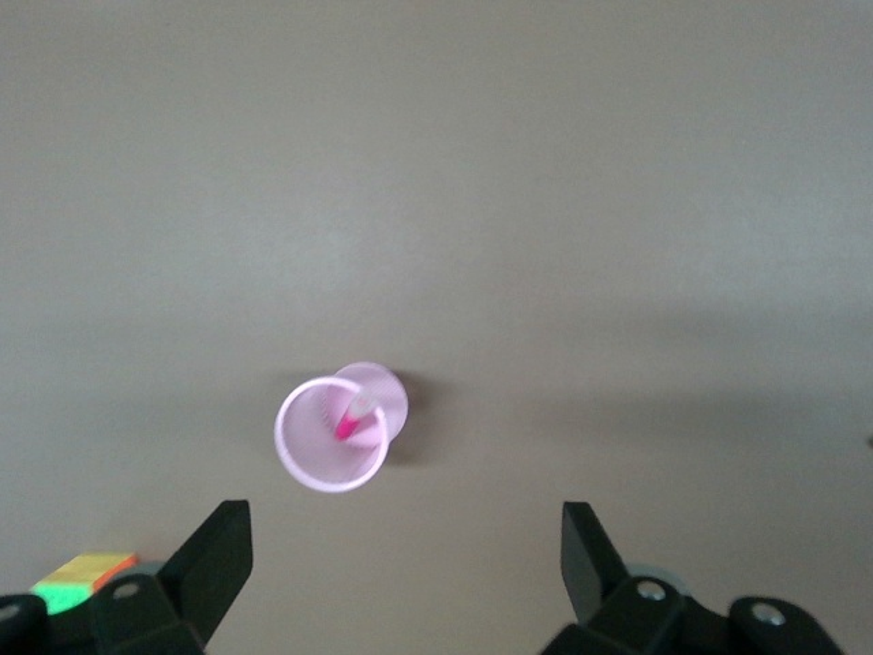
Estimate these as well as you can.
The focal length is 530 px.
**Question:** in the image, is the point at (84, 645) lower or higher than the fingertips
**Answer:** lower

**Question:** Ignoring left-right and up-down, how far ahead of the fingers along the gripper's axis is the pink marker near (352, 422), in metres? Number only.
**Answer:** 0.319

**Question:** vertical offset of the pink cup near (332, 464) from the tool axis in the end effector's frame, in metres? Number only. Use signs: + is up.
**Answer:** -0.076

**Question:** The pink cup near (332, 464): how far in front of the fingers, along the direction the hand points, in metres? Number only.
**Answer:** 0.283

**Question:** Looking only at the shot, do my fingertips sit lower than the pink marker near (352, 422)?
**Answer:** yes

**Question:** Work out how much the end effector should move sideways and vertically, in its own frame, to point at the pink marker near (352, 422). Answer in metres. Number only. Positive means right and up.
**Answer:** (-0.071, -0.048)

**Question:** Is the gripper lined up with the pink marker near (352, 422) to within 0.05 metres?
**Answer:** no

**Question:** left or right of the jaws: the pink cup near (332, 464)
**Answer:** left

